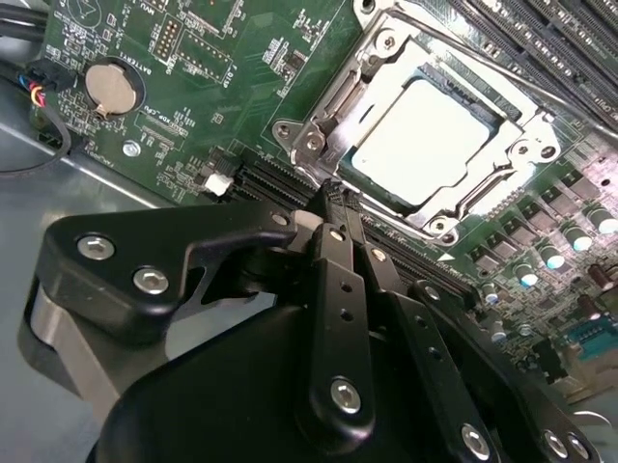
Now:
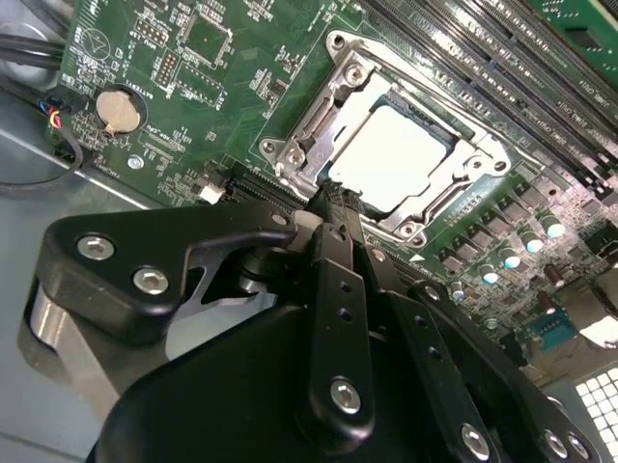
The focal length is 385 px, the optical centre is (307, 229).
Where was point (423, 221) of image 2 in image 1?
[457, 215]
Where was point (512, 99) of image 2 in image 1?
[568, 73]
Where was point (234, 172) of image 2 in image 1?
[243, 159]
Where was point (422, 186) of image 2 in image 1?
[458, 176]
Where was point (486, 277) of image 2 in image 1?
[524, 278]
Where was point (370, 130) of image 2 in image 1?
[402, 109]
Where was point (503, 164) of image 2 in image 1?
[552, 150]
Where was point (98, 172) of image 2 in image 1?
[88, 160]
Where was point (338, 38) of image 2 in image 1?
[367, 0]
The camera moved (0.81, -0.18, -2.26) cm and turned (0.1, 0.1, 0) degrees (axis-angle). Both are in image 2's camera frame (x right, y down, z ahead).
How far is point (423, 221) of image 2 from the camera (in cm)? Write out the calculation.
In image 1: (457, 215)
Lens distortion: small
Without the rotation = (457, 215) rotated by (-0.1, -0.1, 0) degrees = (456, 216)
Parallax in x = 456 - 423 = 33 px
Pixels from centre = 456 - 307 = 149 px
Depth = (focal length * move right - pixels from centre * move ahead) / parallax = (385 * 0.81 - 149 * (-2.26)) / 33 = (311.85 - (-336.74)) / 33 = 648.59 / 33 = 19.7 cm
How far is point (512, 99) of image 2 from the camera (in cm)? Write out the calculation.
In image 1: (568, 73)
Lens distortion: small
Without the rotation = (568, 73) rotated by (-0.1, -0.1, 0) degrees = (567, 74)
Parallax in x = 567 - 512 = 55 px
Pixels from centre = 567 - 307 = 260 px
Depth = (focal length * move right - pixels from centre * move ahead) / parallax = (385 * 0.81 - 260 * (-2.26)) / 55 = (311.85 - (-587.6)) / 55 = 899.45 / 55 = 16.4 cm
